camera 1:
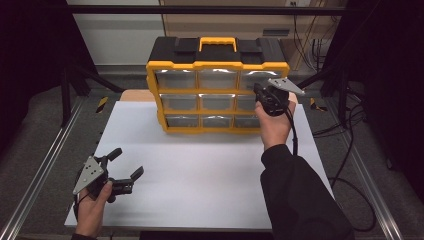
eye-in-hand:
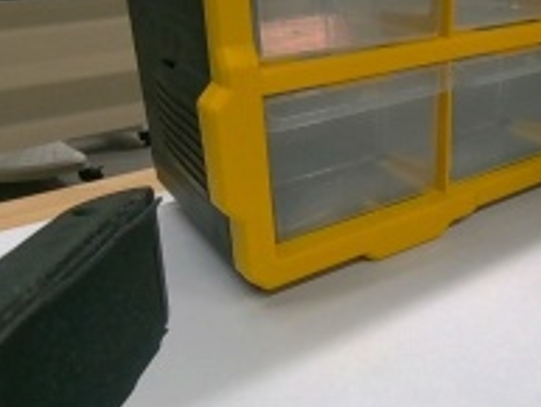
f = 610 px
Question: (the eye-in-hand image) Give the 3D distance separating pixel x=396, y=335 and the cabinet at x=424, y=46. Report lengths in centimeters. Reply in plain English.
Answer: That's roughly 15.2 cm.

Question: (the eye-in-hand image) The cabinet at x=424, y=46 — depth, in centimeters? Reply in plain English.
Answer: Roughly 31.5 cm.

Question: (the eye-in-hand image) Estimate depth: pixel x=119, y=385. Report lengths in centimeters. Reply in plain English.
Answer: Close to 8.7 cm.

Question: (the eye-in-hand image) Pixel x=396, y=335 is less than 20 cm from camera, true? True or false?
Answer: false

